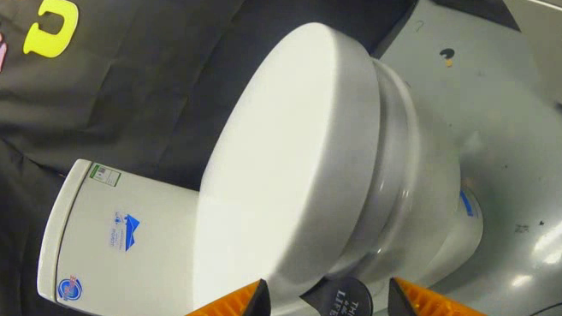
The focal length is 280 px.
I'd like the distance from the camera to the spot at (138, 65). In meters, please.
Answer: Around 0.936 meters
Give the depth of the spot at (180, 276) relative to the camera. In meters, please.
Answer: Around 0.435 meters
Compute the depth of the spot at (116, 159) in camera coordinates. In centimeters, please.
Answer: Around 110.5 centimeters
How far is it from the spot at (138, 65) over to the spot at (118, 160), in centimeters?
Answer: Around 47.4 centimeters
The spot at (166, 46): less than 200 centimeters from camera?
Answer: Yes
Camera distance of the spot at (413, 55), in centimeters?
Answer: Around 76.0 centimeters
